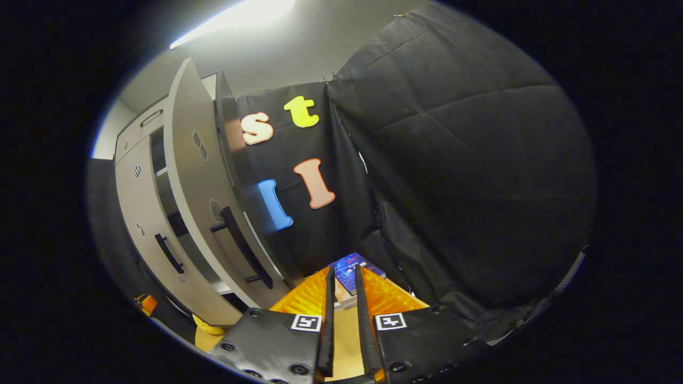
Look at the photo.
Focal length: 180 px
the spot at [264, 226] compared to the spot at [254, 84], nearer	spot at [264, 226]
depth margin the spot at [283, 201] over the spot at [267, 212] (millimetres)	290
the spot at [433, 259] camera depth (millimetres)	805
point-to-point distance the spot at [254, 84]–the spot at [465, 167] (millimetres)	1328
depth of the spot at [409, 127] (millimetres)	590
measured depth of the spot at [465, 167] (millimetres)	462
